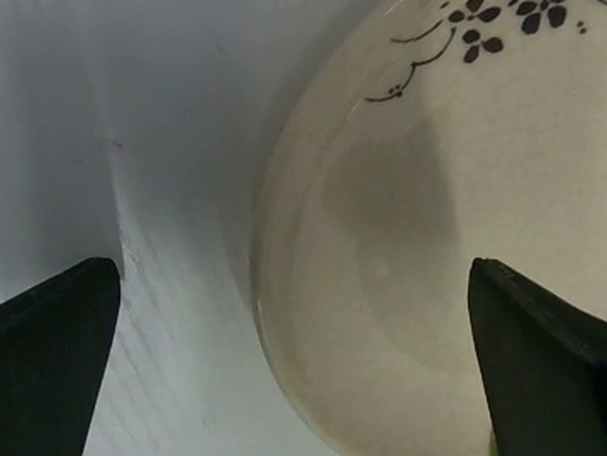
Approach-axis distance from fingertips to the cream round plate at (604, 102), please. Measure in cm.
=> 3.2 cm.
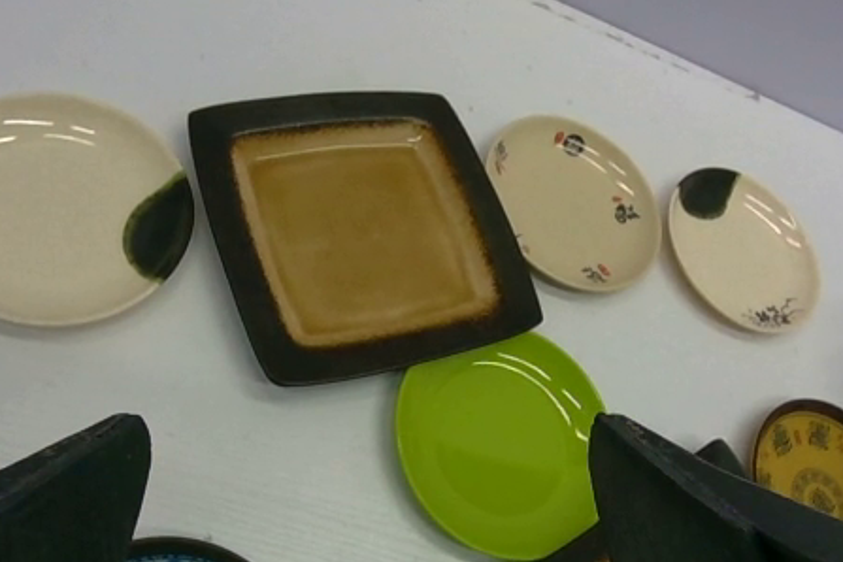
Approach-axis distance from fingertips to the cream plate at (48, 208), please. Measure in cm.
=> 24.3 cm.
